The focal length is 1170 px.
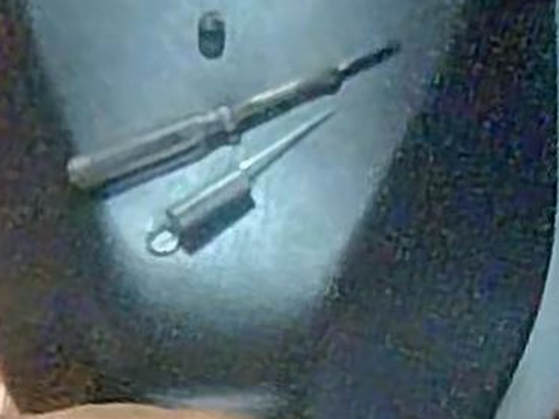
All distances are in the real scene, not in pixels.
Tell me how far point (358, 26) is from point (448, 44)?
1.81 inches

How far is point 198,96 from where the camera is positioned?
58.3 cm

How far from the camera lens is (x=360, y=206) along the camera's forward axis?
555 mm

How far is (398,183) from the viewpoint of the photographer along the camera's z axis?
55.7 centimetres

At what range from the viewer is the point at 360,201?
21.89 inches

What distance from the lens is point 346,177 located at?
0.559 m

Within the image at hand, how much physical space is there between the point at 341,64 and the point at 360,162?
0.053m

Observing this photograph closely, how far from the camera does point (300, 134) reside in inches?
22.21

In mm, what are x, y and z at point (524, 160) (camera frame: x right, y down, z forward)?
(117, -23, 554)

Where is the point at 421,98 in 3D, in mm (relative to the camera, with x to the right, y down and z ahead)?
(69, -54, 568)

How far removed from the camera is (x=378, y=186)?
1.828 ft

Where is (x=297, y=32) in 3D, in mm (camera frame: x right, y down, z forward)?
(9, -88, 589)

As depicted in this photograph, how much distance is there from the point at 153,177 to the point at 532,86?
0.614 feet

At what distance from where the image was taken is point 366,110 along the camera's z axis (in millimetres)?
568

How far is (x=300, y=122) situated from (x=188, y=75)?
65 mm

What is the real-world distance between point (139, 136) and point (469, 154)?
159 millimetres

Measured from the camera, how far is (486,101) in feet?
1.850
